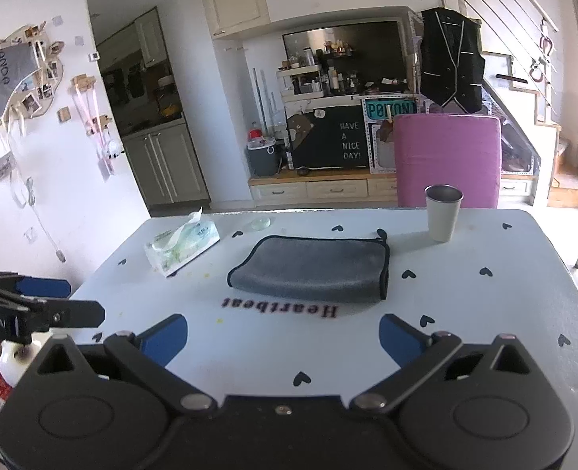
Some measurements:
Tell me which of point column 377, row 204 and point column 373, row 452 sits nearer to the lens.
Point column 373, row 452.
Tell me which of point column 430, row 220 and point column 195, row 336 sits nearer to the lens.
Point column 195, row 336.
Tell me which of point column 172, row 100 and point column 154, row 209 sits nearer to the lens.
Point column 172, row 100.
In this picture, how far from the camera is point column 283, row 57?
7.4 ft.
